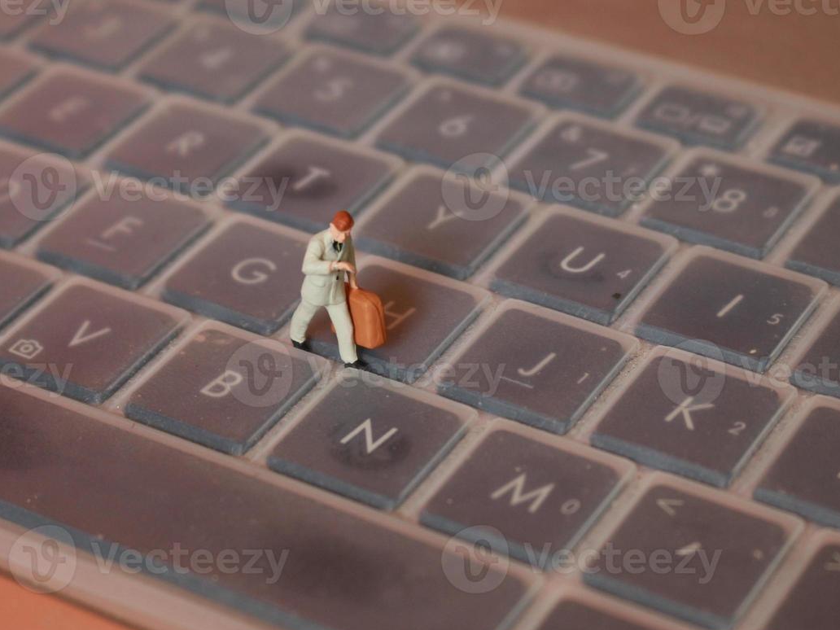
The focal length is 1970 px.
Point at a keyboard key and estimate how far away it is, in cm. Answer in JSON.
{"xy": [692, 554], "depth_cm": 20.3}
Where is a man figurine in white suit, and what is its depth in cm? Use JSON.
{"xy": [328, 286], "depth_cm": 21.9}
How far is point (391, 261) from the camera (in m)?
0.238
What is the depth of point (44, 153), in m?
0.257
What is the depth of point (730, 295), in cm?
22.9
